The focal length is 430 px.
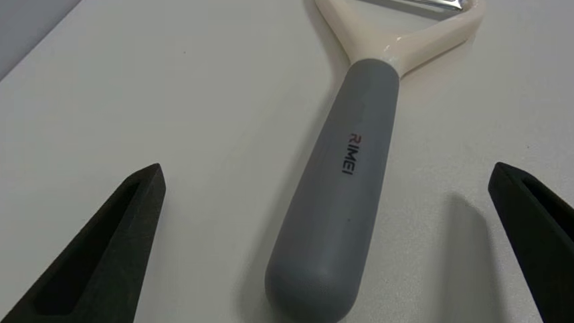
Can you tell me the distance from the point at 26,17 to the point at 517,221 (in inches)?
7.15

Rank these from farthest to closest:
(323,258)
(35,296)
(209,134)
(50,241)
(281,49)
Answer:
(281,49)
(209,134)
(50,241)
(323,258)
(35,296)

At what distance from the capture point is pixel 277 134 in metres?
0.16

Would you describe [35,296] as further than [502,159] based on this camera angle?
No

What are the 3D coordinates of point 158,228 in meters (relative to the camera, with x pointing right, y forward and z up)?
(-0.041, 0.137, -0.021)

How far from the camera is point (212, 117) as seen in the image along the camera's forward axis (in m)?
0.16

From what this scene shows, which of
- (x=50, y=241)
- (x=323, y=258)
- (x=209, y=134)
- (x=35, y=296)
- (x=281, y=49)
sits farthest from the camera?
(x=281, y=49)

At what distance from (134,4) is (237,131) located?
82 millimetres

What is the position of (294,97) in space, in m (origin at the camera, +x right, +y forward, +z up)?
(0.003, 0.165, 0.024)

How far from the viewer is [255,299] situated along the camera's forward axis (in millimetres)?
125

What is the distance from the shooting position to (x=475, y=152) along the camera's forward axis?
0.15 m

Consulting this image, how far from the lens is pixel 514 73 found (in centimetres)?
17.1

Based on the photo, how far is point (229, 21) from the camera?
0.614ft

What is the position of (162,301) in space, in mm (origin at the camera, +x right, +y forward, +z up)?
(-36, 124, -41)

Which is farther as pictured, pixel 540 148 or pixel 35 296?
pixel 540 148

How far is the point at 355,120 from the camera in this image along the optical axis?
132 mm

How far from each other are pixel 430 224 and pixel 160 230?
8.6 cm

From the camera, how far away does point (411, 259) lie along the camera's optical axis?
0.13 m

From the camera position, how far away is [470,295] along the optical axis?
0.408ft

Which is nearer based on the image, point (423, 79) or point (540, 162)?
point (540, 162)

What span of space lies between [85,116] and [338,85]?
0.09 metres

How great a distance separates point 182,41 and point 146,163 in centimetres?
5.9

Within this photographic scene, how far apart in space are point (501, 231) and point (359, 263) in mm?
56
